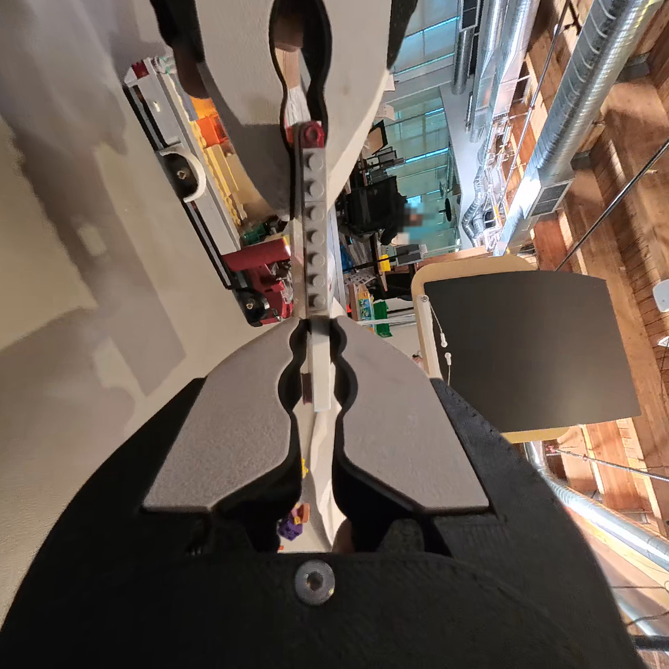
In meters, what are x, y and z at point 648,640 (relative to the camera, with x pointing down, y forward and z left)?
(0.478, 0.544, -0.490)

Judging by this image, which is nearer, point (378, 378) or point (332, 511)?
point (378, 378)

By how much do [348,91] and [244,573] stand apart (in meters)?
0.142

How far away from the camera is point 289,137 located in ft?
0.418

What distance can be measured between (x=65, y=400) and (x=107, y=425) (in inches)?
0.85

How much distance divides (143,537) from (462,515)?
0.185ft

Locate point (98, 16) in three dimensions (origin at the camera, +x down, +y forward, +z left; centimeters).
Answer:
(-17.2, 18.7, 12.8)

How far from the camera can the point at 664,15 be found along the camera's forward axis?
3.083 m

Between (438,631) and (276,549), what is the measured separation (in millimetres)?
257

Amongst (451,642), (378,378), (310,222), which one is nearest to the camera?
(451,642)

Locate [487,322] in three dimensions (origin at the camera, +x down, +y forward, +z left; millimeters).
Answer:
(-20, 640, -279)

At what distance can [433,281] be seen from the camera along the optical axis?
2.175ft

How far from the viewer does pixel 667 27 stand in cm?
310.9

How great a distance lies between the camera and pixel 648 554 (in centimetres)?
312.8

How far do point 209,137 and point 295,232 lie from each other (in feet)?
0.481

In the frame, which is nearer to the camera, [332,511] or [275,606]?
[275,606]

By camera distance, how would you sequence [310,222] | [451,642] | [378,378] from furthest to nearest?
[310,222] → [378,378] → [451,642]

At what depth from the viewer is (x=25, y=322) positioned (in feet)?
0.403

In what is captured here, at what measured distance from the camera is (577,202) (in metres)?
4.503

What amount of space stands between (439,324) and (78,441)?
0.586 metres

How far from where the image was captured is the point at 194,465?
7.0cm

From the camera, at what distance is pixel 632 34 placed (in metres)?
2.556
